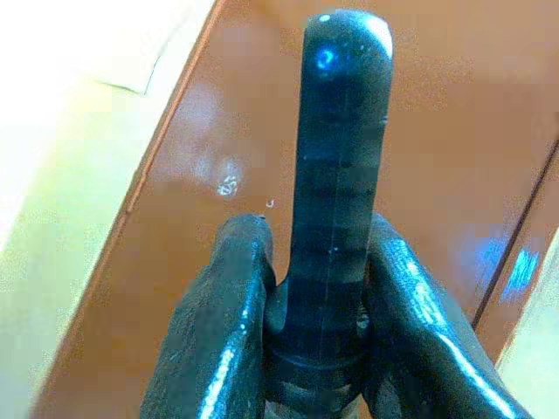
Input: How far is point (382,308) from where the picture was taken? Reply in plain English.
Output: I'd say 6.5 centimeters.
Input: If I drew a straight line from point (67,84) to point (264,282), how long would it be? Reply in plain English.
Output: Looks like 102.3 centimeters.
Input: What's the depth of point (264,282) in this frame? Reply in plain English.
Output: 6.9 centimeters from the camera.
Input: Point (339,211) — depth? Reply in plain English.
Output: Roughly 6.1 centimeters from the viewpoint.
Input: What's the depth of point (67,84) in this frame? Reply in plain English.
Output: Depth: 88.4 centimeters.
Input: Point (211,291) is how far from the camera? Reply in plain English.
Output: The depth is 6.4 centimeters.
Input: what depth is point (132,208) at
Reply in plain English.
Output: I'd estimate 85.1 centimeters.
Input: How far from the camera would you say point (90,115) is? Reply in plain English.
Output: Estimated at 87.5 centimeters.
